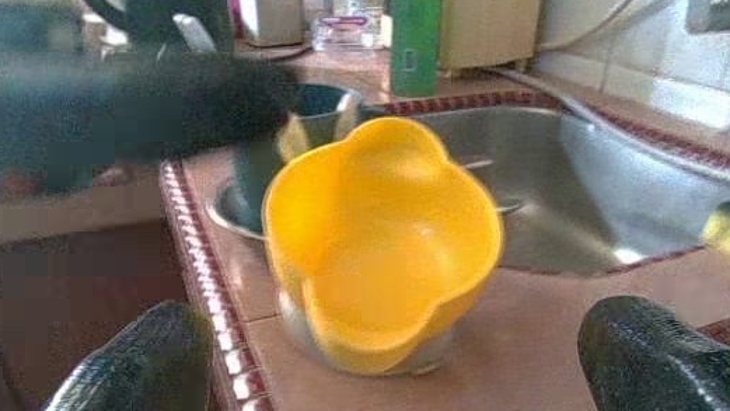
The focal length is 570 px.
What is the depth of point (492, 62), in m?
0.77
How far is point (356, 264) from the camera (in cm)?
26.8
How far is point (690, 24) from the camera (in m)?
0.53
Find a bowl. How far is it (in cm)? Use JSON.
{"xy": [384, 258], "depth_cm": 27.2}
